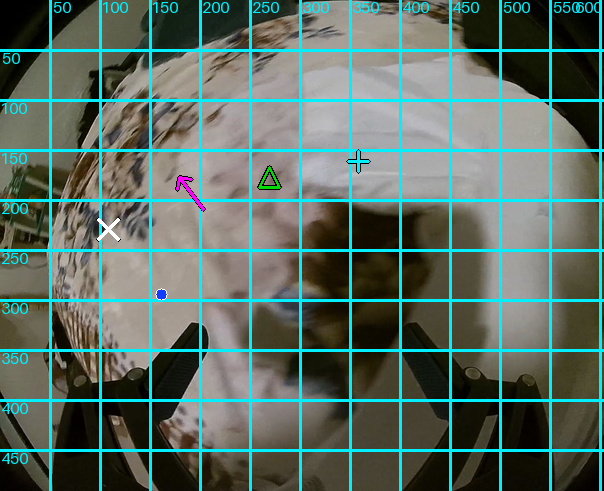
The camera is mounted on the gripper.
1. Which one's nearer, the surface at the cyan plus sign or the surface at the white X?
surface at the cyan plus sign
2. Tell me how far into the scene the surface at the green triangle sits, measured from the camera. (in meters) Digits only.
0.176
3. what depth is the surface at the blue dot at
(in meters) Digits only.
0.184
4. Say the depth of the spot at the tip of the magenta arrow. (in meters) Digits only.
0.203
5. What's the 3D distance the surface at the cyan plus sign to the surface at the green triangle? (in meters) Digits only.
0.072
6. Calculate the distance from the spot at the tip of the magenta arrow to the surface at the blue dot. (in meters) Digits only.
0.120
